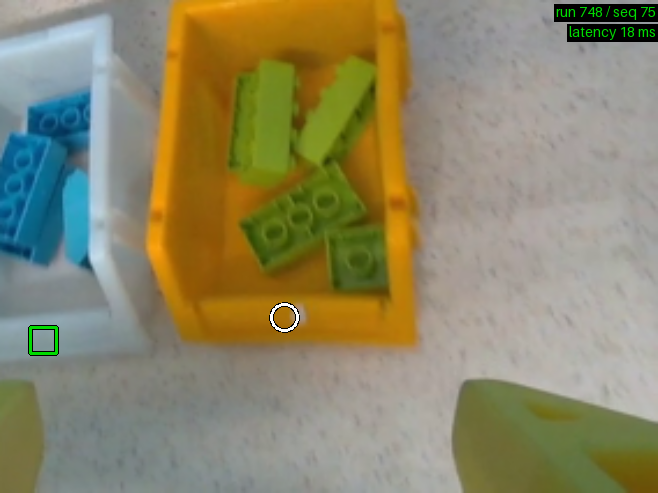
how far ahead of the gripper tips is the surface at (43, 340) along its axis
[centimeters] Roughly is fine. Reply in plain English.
That'd be 21 centimeters.
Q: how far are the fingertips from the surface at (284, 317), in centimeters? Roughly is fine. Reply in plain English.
I'd put it at 23 centimeters.
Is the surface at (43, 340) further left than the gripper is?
Yes.
